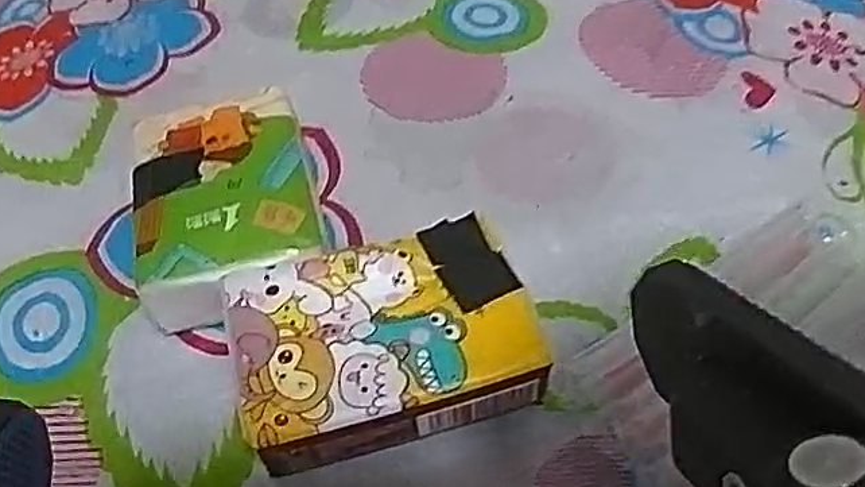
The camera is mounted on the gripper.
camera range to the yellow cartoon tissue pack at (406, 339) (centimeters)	19.3
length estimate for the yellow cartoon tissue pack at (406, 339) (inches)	2.9
